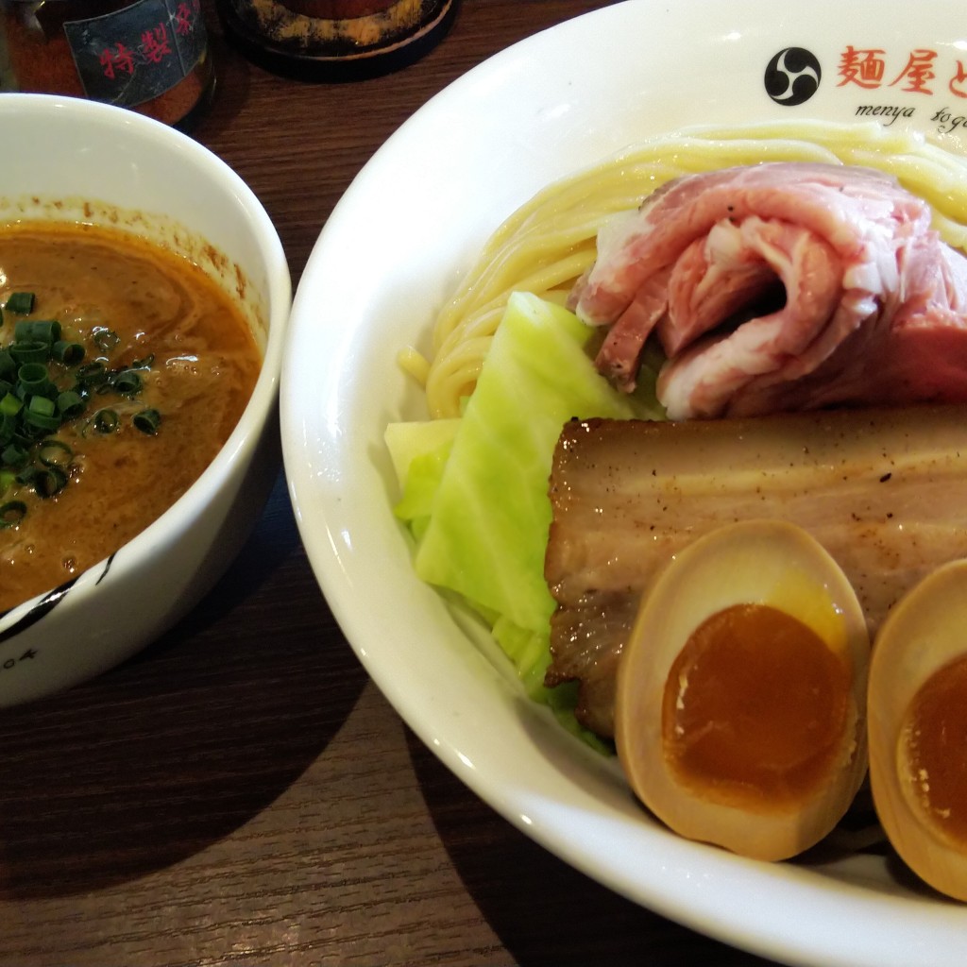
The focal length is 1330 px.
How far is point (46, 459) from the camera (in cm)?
26.1
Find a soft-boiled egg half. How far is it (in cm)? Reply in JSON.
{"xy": [746, 691], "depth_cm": 21.1}
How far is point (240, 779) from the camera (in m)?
0.258
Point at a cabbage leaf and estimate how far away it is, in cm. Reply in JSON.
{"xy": [501, 476], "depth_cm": 24.7}
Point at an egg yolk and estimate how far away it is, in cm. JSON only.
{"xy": [754, 709], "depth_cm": 21.1}
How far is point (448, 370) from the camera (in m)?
0.272
